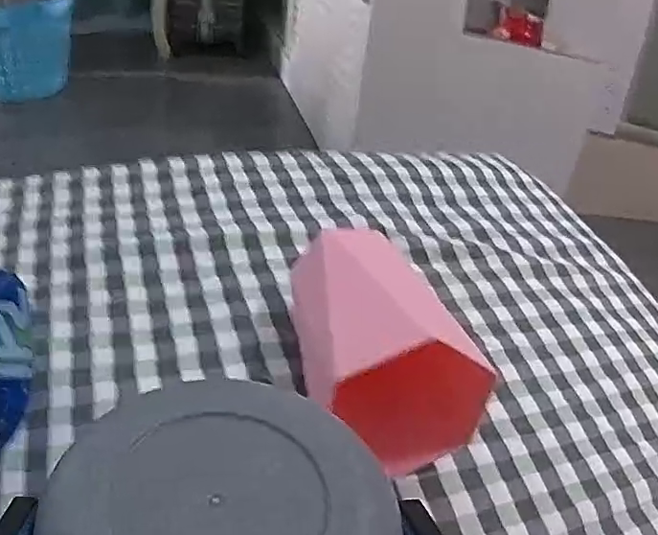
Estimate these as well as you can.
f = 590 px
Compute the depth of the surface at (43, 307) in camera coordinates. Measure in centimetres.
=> 26.2 cm
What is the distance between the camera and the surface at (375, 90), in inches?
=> 47.2 in
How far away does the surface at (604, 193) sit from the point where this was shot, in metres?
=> 1.558 m
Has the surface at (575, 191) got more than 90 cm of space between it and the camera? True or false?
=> True
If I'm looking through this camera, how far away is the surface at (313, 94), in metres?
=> 1.617 m
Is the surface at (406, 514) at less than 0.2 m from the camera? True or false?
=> True
